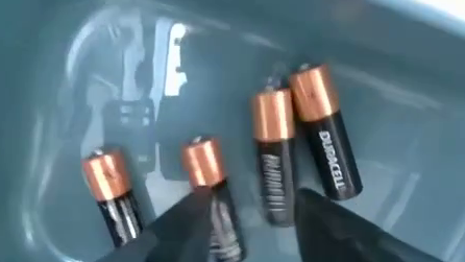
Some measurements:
How far into the scene is the copper-tipped battery at x=316, y=94, counting from the camera?
108 mm
How wide must the gripper open to fit around the dark copper-ended battery at x=271, y=101?
11 mm
Find the real distance, not the image one, between the copper-tipped battery at x=316, y=94 and the darker teal bin at x=40, y=39.
88 mm
Tell me the width of the copper-tipped battery at x=316, y=94 in the real world.
12 mm
How long is the copper-tipped battery at x=316, y=94 from one end to the other?
47 mm
how big is the dark copper-ended battery at x=271, y=101 lengthwise
48 mm
